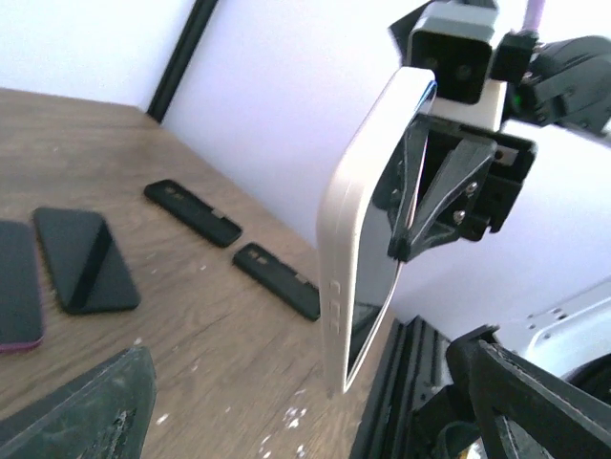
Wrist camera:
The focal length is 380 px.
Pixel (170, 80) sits 82.4 cm from the camera.
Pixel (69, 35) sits 60.4 cm from the camera.
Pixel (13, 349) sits 27.2 cm from the camera.
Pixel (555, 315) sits 38.4 cm from the camera.
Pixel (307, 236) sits 80.1 cm from the camera.
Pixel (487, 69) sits 18.6 cm from the camera.
